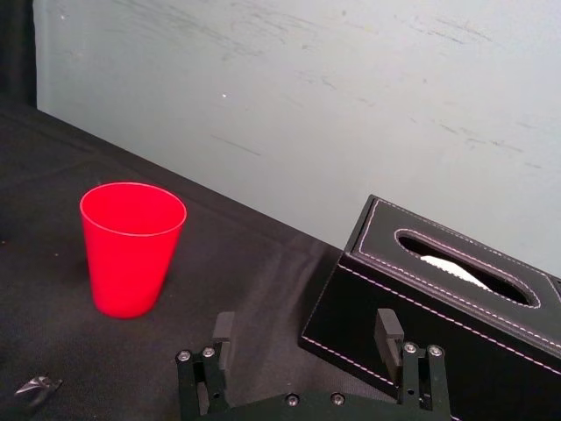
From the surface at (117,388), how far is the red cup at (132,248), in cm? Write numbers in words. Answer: Nine centimetres.
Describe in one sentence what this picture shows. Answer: A red cup and a black tissue box with pale stitching sit on a dark cloth in front of a scuffed grey panel, with gripper fingers at the bottom edge.
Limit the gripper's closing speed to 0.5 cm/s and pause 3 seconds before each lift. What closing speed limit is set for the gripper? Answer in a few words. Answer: 0.5 cm/s
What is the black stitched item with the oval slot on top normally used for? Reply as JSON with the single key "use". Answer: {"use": "holding and dispensing tissues"}
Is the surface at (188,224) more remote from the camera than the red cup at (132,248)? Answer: Yes.
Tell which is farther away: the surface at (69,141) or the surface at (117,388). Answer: The surface at (69,141).
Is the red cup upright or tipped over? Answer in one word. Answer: Upright
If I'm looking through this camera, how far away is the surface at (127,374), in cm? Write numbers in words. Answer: Twenty-one centimetres.
